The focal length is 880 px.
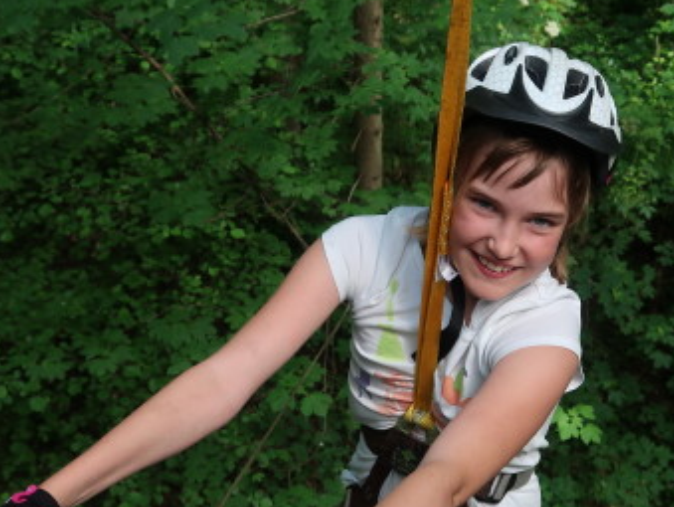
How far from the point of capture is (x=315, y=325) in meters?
2.06

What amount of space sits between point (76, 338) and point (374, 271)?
270 centimetres

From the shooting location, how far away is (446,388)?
197cm

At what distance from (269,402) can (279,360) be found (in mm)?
1927

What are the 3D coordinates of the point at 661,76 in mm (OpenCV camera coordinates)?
(2364, -1286, 6371)

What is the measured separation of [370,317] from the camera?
6.79 ft

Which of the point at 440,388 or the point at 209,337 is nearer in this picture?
the point at 440,388

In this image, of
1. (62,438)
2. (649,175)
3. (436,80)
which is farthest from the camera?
(649,175)

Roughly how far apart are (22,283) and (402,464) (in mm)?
3333

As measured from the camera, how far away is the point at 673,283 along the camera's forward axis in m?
7.30

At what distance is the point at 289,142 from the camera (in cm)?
402

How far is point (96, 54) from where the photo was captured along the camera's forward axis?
4.89 metres

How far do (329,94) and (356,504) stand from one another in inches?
85.2

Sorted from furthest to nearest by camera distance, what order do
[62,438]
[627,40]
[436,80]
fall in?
1. [627,40]
2. [62,438]
3. [436,80]

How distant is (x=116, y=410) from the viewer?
16.4 ft

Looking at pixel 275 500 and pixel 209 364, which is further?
pixel 275 500

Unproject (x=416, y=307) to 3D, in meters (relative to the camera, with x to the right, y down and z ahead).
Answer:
(0.19, 0.13, 2.03)

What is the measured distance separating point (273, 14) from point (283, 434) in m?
2.31

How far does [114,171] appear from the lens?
581 cm

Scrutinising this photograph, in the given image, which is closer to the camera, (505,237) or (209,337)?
(505,237)

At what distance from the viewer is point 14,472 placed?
16.4ft

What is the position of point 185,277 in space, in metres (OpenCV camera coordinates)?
(-0.82, 0.14, 4.88)

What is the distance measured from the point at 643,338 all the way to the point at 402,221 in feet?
16.1
